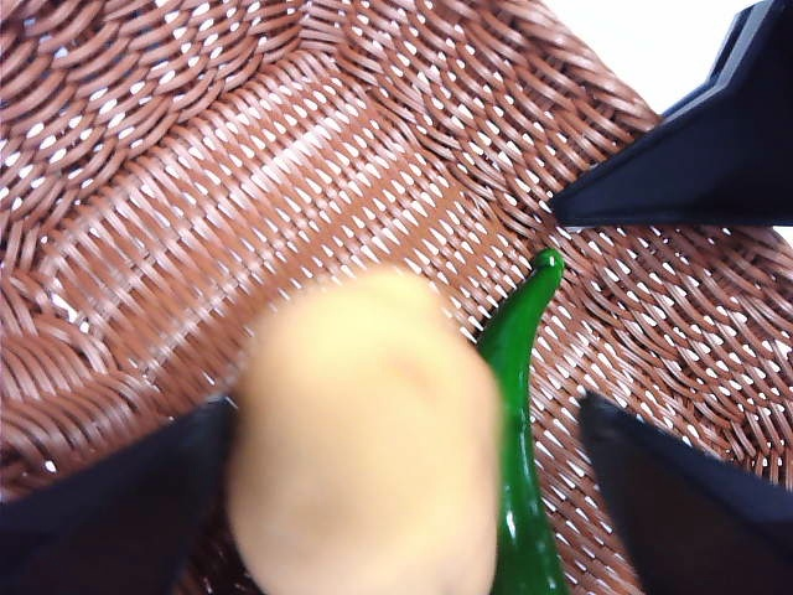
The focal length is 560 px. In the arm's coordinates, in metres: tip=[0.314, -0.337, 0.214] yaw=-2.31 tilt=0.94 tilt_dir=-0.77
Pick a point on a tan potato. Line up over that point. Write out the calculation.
Tan potato: pixel (358, 434)
Spot straight below the gripper: (405, 411)
Error right in the image ≈ -0.010 m
Error up in the image ≈ -0.013 m
Image right, in the arm's axes = (cos(yaw), sin(yaw)) = (cos(-2.31), sin(-2.31)) = (-0.674, -0.739)
Image up, in the arm's axes = (-sin(yaw), cos(yaw)) = (0.739, -0.674)
Move = error right * image right + error up * image up = -0.010 * (-0.674, -0.739) + (-0.013) * (0.739, -0.674) = (-0.003, 0.016) m
Goal = tip + move = (0.314, -0.337) + (-0.003, 0.016) = (0.311, -0.321) m
Distance to move = sqrt((-0.003)^2 + 0.016^2) = 0.016 m
Already lined up (within 0.02 m)? 0.016 < 0.02, so yes
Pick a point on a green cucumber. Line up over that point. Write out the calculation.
Green cucumber: pixel (514, 410)
Spot straight below the gripper: (405, 411)
Error right in the image ≈ 0.030 m
Error up in the image ≈ 0.007 m
Image right, in the arm's axes = (cos(yaw), sin(yaw)) = (cos(-2.31), sin(-2.31)) = (-0.674, -0.739)
Image up, in the arm's axes = (-sin(yaw), cos(yaw)) = (0.739, -0.674)
Move = error right * image right + error up * image up = 0.030 * (-0.674, -0.739) + 0.007 * (0.739, -0.674) = (-0.015, -0.027) m
Goal = tip + move = (0.314, -0.337) + (-0.015, -0.027) = (0.299, -0.364) m
Distance to move = sqrt((-0.015)^2 + (-0.027)^2) = 0.031 m
Already lined up (within 0.02 m)? 0.031 >= 0.02, so no
